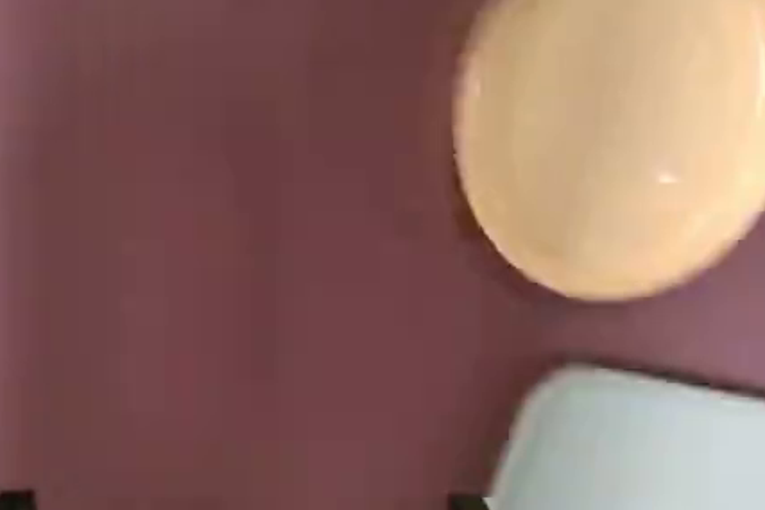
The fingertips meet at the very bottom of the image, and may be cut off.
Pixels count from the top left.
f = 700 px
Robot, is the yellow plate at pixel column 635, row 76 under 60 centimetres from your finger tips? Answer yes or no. Yes
